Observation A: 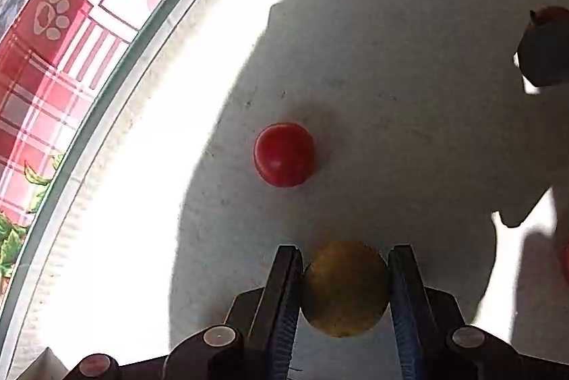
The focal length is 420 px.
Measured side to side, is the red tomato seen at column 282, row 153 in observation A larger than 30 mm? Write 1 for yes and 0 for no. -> 0
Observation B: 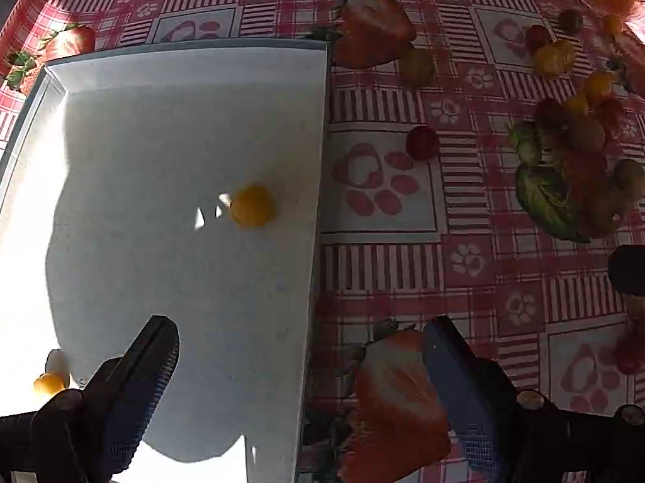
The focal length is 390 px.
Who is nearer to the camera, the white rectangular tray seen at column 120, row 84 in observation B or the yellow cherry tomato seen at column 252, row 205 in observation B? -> The yellow cherry tomato.
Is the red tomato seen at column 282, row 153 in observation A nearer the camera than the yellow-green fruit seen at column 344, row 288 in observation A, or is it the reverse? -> The closer one is the yellow-green fruit.
